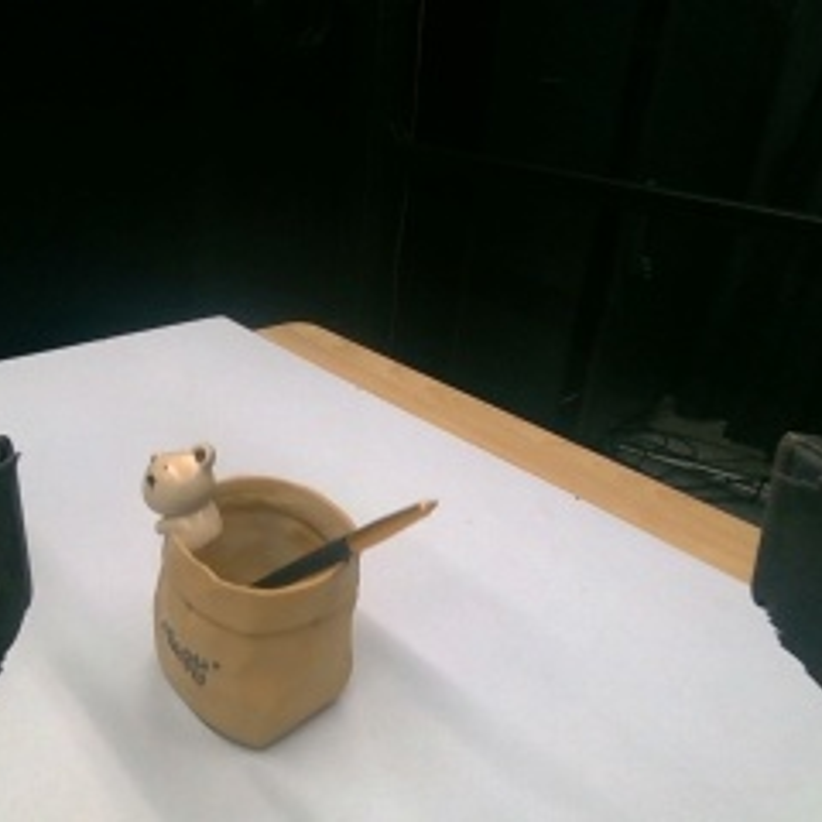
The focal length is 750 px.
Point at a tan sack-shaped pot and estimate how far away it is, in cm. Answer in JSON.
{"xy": [255, 645], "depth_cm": 26.3}
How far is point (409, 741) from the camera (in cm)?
29.5
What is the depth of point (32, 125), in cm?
103.2
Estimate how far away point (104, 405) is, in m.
0.549
